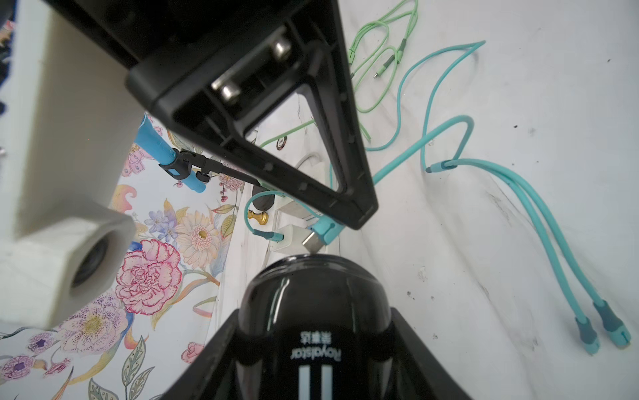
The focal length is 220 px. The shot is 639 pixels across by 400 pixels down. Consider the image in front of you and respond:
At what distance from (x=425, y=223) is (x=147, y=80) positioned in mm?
249

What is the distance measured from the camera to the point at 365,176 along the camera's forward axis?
93 mm

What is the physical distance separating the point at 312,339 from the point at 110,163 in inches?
3.71

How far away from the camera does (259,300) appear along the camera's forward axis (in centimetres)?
7.3

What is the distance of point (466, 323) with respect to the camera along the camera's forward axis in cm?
19.1

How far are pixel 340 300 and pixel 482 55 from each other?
0.983ft

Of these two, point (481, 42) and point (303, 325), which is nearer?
point (303, 325)

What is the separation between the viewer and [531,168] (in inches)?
7.38

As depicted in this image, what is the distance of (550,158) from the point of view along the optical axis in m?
0.18

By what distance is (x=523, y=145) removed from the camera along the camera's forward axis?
19.6cm

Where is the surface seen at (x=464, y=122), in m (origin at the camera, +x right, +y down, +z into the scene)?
(0.157, -0.072, 0.238)

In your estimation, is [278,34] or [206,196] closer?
[278,34]

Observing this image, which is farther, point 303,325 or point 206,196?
point 206,196

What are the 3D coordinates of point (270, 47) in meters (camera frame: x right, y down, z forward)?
(-0.014, -0.043, 0.070)

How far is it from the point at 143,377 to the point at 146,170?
44.3 cm

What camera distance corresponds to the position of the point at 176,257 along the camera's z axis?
1.846 ft

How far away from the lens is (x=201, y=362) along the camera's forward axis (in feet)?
0.22

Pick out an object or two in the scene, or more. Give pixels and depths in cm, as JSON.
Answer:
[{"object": "shaver", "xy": [313, 322], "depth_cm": 6.8}]
